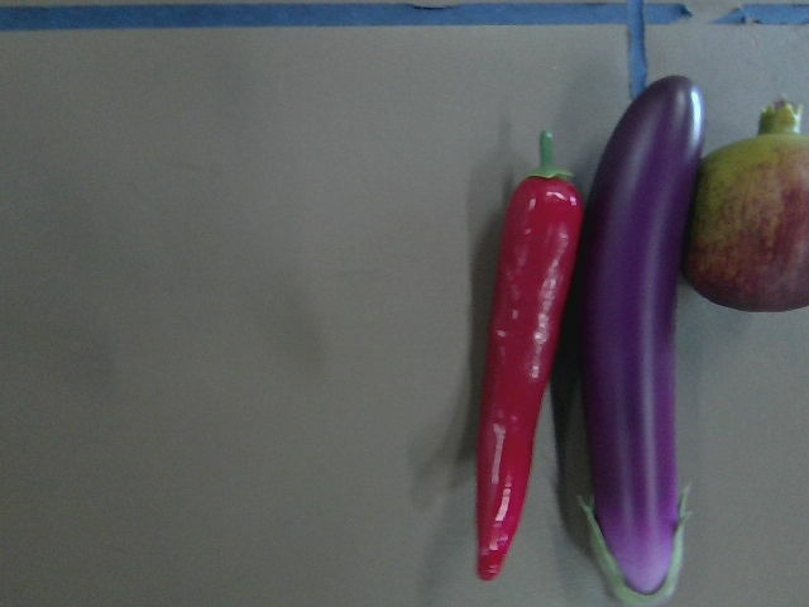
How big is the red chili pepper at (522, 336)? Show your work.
True span ≈ 18.0 cm
Endpoints: (481, 577), (552, 167)
Apparent span = √((552 − 481)² + (577 − 167)²) = 416 px
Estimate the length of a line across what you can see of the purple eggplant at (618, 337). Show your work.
True span ≈ 3.9 cm
Endpoints: (583, 336), (674, 341)
Apparent span = √((674 − 583)² + (341 − 336)²) = 91 px
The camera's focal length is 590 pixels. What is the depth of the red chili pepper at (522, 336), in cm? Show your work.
Distance from the camera = focal length × true span ÷ apparent span = 590 × 18.0 ÷ 416 = 25.5 cm
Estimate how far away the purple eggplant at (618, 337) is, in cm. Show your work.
Distance from the camera = focal length × true span ÷ apparent span = 590 × 3.9 ÷ 91 = 25.3 cm
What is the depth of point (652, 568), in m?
0.269
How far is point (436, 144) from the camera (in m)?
0.270
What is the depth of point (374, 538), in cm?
27.6
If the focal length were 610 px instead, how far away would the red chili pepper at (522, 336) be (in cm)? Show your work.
Distance from the camera = focal length × true span ÷ apparent span = 610 × 18.0 ÷ 416 = 26.4 cm
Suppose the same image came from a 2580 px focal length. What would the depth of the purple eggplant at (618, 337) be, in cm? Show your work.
Distance from the camera = focal length × true span ÷ apparent span = 2580 × 3.9 ÷ 91 = 110.6 cm
